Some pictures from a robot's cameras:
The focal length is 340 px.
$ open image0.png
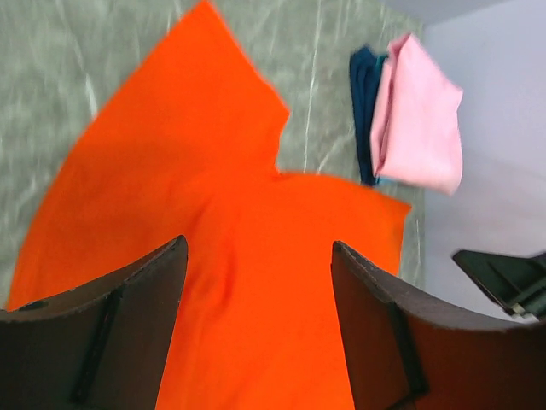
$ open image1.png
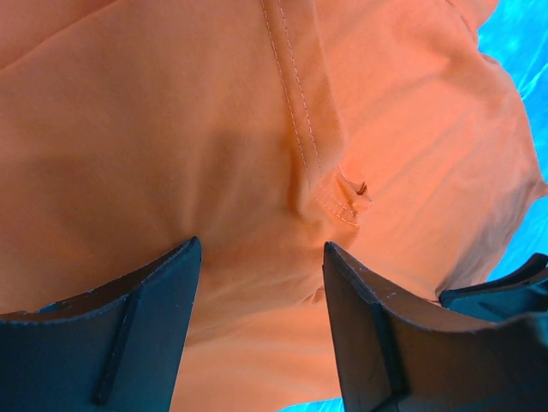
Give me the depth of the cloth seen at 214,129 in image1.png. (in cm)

The distance between the camera and the cloth seen at 214,129 in image1.png comes out to 13.1cm.

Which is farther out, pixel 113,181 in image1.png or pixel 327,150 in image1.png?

Out of pixel 113,181 in image1.png and pixel 327,150 in image1.png, the one further from the camera is pixel 327,150 in image1.png.

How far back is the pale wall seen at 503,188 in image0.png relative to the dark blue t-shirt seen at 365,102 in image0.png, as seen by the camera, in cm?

The pale wall seen at 503,188 in image0.png is farther from the camera than the dark blue t-shirt seen at 365,102 in image0.png by 14.0cm.

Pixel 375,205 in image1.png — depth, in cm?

Looking through the camera, pixel 375,205 in image1.png is about 22.1cm away.

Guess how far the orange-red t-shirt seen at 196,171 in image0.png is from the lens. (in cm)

From the lens, the orange-red t-shirt seen at 196,171 in image0.png is about 31.6cm away.

